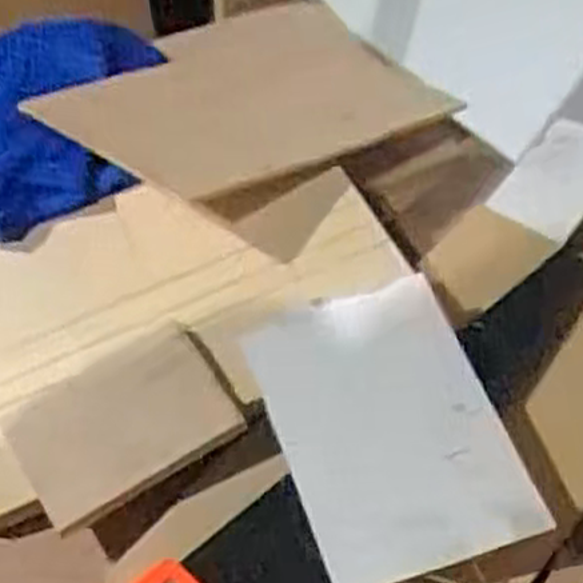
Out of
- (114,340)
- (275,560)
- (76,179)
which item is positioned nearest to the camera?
(275,560)

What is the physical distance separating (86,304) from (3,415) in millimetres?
92

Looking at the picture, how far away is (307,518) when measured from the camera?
1.902ft

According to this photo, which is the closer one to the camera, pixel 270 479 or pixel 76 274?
pixel 270 479

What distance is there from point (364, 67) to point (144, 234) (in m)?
0.206

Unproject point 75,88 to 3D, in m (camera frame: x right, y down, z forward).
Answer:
(-0.154, -0.144, 0.742)

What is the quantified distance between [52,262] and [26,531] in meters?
0.191

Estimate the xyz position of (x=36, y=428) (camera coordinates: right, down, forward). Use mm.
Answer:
(-156, 84, 625)

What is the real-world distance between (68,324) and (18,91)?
0.196 meters

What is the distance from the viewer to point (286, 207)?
26.71 inches

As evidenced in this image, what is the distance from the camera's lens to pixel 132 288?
679mm

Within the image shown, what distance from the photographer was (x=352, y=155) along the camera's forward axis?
699 mm

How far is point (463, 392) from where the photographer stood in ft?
1.967

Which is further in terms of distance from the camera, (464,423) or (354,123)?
(354,123)

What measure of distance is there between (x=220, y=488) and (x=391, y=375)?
0.398 ft

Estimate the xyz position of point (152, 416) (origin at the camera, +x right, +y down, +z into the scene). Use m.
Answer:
(-0.083, 0.075, 0.608)

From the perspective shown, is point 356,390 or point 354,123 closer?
point 356,390

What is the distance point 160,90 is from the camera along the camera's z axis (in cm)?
71.3

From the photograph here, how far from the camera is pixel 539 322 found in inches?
25.03

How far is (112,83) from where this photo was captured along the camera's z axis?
73.3cm

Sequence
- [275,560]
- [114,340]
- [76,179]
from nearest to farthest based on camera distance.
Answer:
1. [275,560]
2. [114,340]
3. [76,179]

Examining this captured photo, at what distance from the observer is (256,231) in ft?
2.274

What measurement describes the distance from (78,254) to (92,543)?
20.4 centimetres
